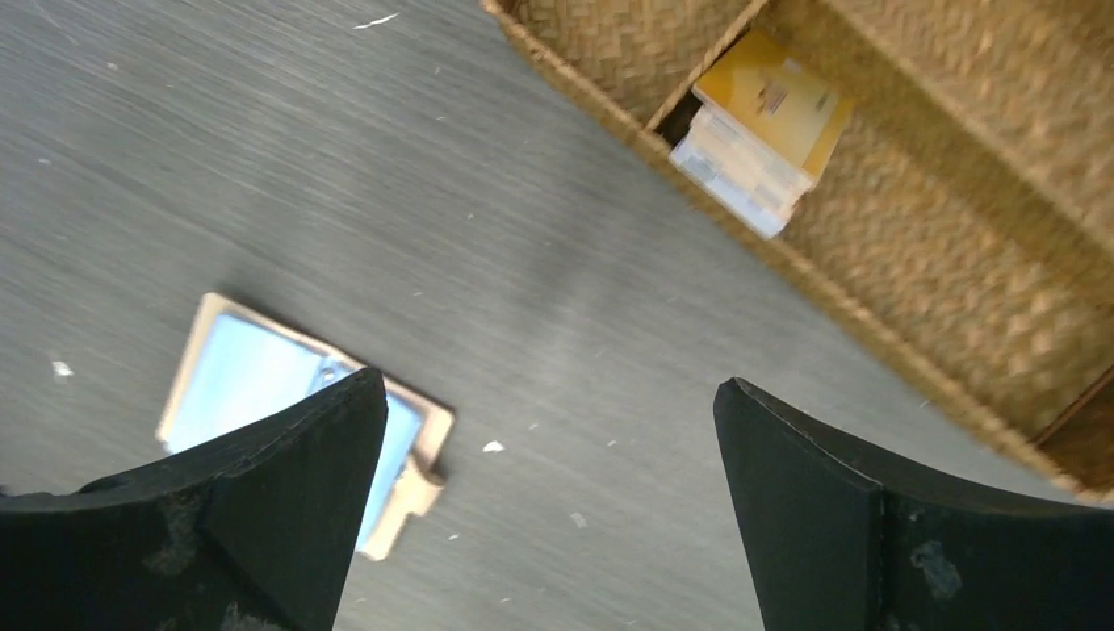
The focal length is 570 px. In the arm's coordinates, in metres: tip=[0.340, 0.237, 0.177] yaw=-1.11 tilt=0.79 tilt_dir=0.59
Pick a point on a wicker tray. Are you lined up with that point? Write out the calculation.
Wicker tray: pixel (960, 272)
Going straight down, the gripper lands at: (592, 317)
Error right in the picture ≈ 0.186 m
Error up in the picture ≈ 0.027 m
Picture right, in the arm's axes = (cos(yaw), sin(yaw)) = (cos(-1.11), sin(-1.11)) = (0.445, -0.896)
Picture up, in the arm's axes = (-sin(yaw), cos(yaw)) = (0.896, 0.445)
Move = error right · picture right + error up · picture up = 0.186 · (0.445, -0.896) + 0.027 · (0.896, 0.445) = (0.107, -0.155) m
New position = tip + move = (0.340, 0.237) + (0.107, -0.155) = (0.447, 0.082) m
Length of the move = √(0.107² + (-0.155)²) = 0.188 m
Lined up (within 0.02 m)? 0.188 ≥ 0.02, so no
